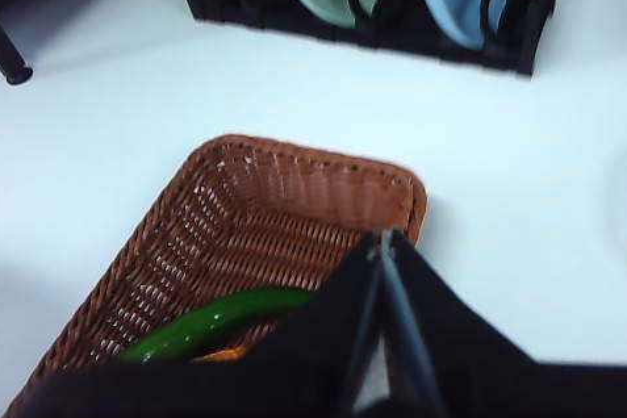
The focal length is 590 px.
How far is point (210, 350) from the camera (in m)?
0.392
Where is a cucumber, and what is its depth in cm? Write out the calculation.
Location: (214, 322)
Opposite edges: (205, 305), (223, 345)
Size in pixels = sqrt((223 - 205)**2 + (345 - 305)**2) = 44 px
Actual size ~ 2.9 cm
Distance = focal length * actual size / size in pixels = 590 * 2.9 / 44 = 38.9 cm
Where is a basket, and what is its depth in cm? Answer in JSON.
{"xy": [267, 226], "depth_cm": 47.7}
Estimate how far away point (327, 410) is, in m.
0.067
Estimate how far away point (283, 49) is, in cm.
66.3
